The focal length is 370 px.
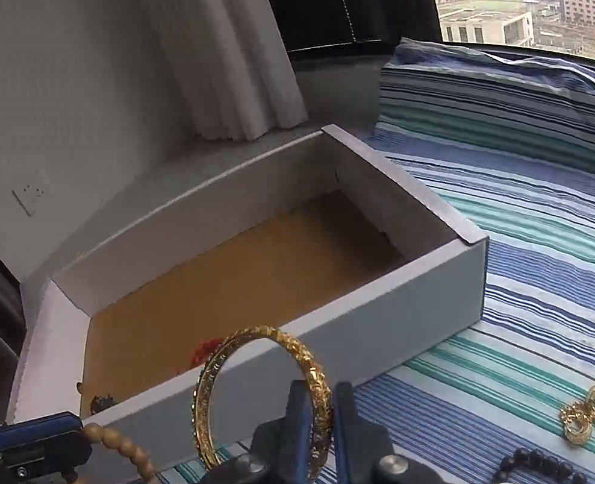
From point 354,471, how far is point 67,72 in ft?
3.418

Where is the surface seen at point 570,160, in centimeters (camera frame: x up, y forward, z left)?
(13.9, 43.7, -40.2)

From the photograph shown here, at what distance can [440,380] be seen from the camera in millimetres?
281

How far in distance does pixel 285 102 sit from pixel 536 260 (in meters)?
0.634

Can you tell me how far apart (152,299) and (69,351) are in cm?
14.6

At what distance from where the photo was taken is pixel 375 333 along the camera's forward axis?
27.0 centimetres

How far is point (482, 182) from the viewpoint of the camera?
469mm

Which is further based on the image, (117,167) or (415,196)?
(117,167)

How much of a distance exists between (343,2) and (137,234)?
26.86 inches

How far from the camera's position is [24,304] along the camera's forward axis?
2.256 feet

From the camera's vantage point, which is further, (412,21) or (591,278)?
(412,21)

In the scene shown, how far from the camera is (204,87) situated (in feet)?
2.758

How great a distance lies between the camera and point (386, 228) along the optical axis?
16.63 inches

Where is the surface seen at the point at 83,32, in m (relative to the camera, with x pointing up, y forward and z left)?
(0.567, 0.738, 0.559)

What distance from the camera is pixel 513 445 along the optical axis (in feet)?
0.704

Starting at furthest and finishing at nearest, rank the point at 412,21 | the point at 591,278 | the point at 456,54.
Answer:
the point at 412,21 > the point at 456,54 > the point at 591,278

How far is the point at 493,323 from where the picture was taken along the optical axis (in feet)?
0.998

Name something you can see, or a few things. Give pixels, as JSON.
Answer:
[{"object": "gold bangle", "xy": [262, 397]}, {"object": "black bead bracelet", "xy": [545, 481]}]
